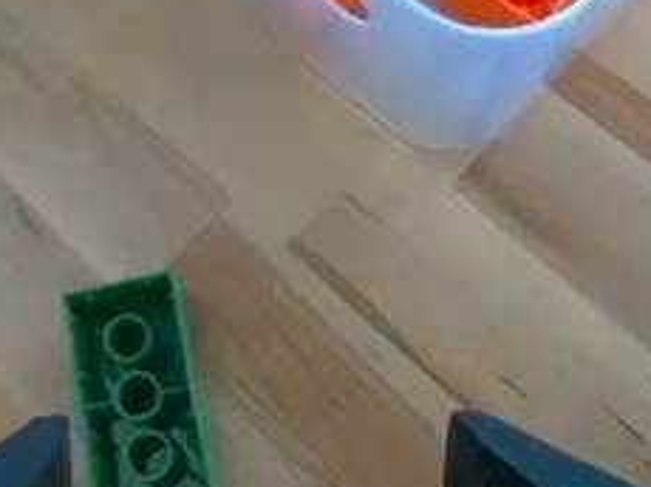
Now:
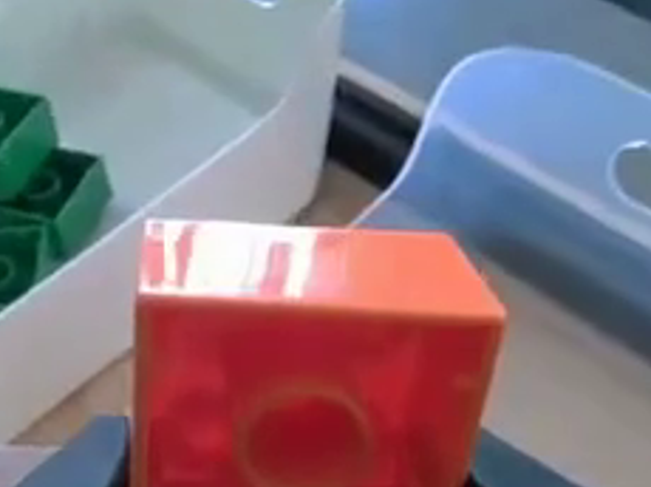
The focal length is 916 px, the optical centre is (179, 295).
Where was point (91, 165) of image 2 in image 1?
out of view
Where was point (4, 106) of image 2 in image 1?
out of view
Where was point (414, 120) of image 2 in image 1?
out of view
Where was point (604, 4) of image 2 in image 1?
out of view
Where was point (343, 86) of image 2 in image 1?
out of view
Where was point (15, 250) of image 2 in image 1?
out of view
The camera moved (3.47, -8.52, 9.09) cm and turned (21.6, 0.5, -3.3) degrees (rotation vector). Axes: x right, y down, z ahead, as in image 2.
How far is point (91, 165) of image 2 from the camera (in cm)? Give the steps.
In image 1: out of view, so can't triangulate
Depth by eye ≈ 30.7 cm
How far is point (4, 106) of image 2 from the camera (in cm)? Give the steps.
In image 1: out of view, so can't triangulate
Depth by eye ≈ 30.5 cm
